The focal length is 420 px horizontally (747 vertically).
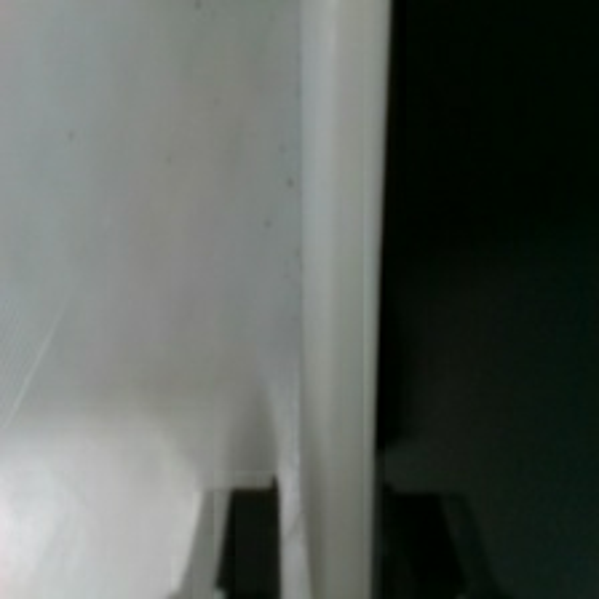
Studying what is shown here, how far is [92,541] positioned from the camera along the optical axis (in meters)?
0.08

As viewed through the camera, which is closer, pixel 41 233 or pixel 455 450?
pixel 41 233

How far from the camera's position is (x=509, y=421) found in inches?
3.99

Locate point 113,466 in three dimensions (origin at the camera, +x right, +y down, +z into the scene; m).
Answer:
(-0.035, 0.018, 0.077)

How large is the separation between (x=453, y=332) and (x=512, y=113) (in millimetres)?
28

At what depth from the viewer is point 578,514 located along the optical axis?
0.11m

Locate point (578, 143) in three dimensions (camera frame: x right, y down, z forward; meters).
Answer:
(0.058, -0.018, 0.090)

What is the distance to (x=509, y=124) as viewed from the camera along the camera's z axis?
0.285 ft

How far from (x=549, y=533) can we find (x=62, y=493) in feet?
0.37

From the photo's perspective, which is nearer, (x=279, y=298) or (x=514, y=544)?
(x=279, y=298)

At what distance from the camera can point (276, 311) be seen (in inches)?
3.02

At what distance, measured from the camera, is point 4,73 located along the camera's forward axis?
6.3cm

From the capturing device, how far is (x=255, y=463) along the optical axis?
0.08 m

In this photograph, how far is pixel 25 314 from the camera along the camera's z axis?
0.07 metres

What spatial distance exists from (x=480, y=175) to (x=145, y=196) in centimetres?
6.6

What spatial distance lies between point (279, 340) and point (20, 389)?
4.5 centimetres

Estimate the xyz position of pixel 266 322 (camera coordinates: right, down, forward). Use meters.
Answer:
(-0.007, 0.003, 0.077)

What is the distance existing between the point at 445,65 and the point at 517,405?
0.05 metres

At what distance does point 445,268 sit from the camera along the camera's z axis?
9.1 cm

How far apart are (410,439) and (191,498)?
48 millimetres

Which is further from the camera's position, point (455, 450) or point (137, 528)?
point (455, 450)
